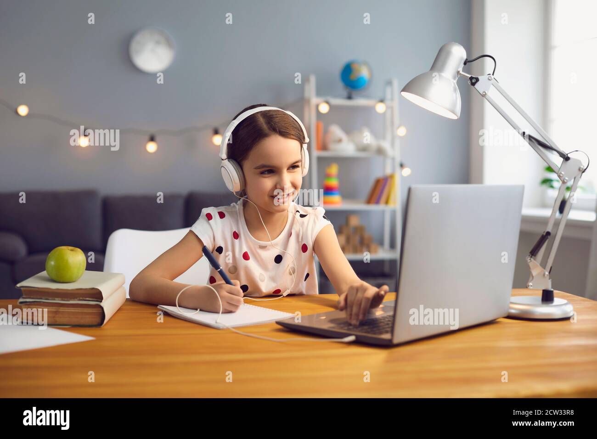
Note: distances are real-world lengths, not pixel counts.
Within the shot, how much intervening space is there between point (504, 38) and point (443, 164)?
961 mm

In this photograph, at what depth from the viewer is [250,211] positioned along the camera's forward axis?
144 centimetres

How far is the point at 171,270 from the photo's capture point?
4.16 ft

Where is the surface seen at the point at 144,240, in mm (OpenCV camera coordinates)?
(-443, 61, 1574)

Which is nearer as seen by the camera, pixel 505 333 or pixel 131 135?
pixel 505 333

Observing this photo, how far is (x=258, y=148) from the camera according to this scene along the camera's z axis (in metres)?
1.31

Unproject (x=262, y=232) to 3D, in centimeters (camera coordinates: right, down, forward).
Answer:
(-9, 3, 145)

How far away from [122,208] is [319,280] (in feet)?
4.63

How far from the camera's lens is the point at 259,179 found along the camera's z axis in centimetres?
129

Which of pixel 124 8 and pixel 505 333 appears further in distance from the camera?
pixel 124 8

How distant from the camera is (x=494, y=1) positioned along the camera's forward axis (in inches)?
149

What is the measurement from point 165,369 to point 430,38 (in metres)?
3.87

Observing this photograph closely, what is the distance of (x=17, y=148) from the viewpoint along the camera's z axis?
371cm

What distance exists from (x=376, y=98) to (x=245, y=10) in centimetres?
113

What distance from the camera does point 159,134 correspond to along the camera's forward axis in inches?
151

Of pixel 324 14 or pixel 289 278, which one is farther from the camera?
pixel 324 14

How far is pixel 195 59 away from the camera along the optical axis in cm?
384

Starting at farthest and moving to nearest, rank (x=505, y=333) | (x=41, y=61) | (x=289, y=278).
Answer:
(x=41, y=61) > (x=289, y=278) > (x=505, y=333)

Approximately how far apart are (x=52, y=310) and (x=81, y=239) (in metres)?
2.78

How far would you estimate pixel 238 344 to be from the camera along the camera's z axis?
2.68 feet

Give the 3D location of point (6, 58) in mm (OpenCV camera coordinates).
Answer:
(-1958, -1078, 3666)

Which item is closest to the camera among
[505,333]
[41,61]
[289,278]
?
[505,333]

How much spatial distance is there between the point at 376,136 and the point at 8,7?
2.66 meters
